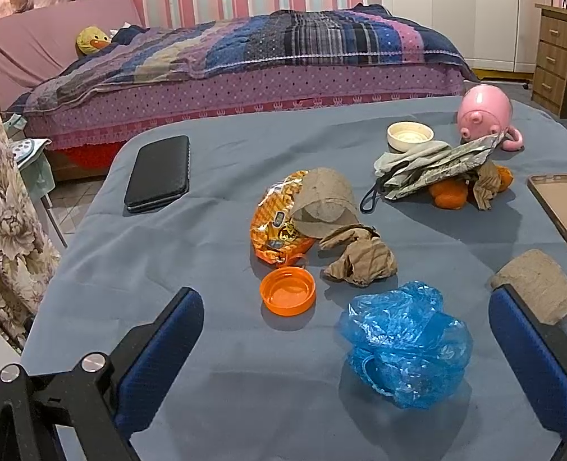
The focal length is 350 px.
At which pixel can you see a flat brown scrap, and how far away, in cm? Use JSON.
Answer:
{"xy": [538, 284], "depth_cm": 19.0}

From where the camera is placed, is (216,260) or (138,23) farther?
(138,23)

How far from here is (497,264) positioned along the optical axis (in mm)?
242

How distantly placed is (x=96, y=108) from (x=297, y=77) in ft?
2.851

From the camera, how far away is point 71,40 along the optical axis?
1789mm

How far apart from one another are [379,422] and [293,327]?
3.48 inches

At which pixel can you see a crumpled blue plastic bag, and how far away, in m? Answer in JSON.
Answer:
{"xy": [406, 350], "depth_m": 0.164}

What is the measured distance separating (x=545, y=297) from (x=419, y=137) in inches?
11.34

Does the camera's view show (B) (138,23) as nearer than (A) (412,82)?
No

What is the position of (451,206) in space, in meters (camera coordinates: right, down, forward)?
(0.159, -0.021, 0.303)

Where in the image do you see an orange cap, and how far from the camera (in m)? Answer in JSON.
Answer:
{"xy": [287, 291], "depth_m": 0.257}

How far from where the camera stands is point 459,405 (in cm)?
16.6

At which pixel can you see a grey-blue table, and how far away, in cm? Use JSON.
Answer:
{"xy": [232, 426], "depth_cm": 18.2}

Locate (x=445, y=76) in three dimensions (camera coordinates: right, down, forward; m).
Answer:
(0.598, -0.578, 1.110)

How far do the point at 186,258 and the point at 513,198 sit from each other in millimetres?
327

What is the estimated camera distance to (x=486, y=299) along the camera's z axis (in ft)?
0.719

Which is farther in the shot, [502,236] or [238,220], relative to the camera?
[238,220]

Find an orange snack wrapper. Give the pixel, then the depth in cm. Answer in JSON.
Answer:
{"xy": [277, 227], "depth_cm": 30.7}

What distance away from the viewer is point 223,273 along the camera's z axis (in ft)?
0.927

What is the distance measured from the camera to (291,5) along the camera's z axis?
2621 millimetres

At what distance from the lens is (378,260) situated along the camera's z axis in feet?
0.760

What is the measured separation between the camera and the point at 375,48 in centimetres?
110.6
